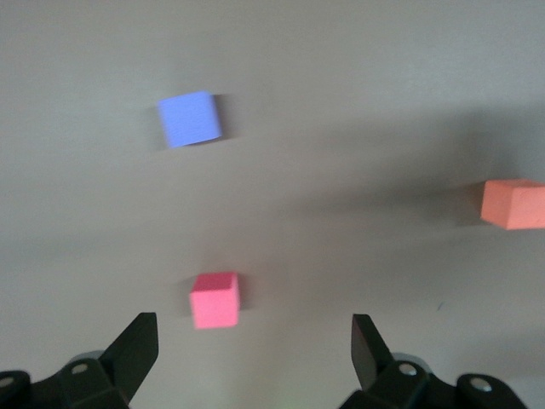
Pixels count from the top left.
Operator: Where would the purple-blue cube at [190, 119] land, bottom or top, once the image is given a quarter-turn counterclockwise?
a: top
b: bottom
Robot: b
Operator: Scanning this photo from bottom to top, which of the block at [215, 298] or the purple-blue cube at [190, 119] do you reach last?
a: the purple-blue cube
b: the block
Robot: a
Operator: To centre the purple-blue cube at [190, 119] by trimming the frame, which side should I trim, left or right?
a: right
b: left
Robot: a
